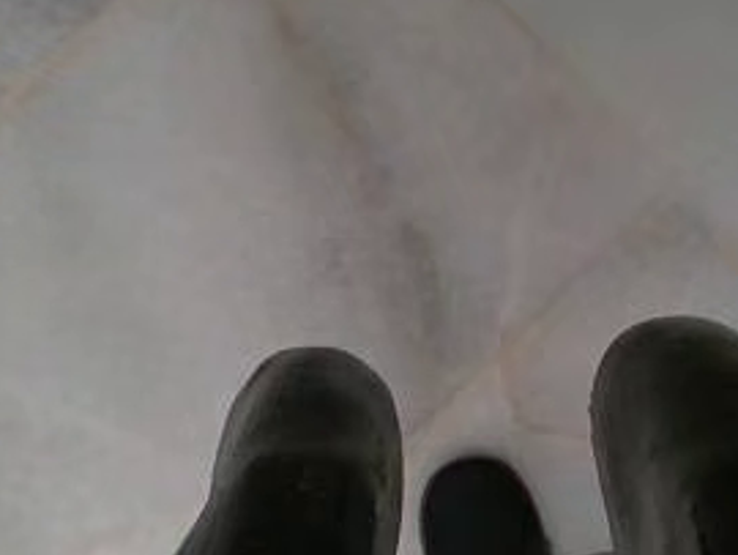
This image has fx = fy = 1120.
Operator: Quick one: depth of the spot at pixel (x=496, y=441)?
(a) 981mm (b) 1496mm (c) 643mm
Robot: c
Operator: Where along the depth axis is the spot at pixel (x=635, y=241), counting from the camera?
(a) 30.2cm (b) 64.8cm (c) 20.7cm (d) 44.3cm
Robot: b
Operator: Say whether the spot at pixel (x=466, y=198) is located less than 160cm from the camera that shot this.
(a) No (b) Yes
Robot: b
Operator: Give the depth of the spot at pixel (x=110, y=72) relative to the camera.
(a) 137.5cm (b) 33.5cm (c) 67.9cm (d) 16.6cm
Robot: c
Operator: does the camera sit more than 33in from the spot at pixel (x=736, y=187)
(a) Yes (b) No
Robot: b
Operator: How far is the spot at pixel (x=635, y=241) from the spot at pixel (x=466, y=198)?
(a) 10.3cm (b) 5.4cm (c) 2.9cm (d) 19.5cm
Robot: a
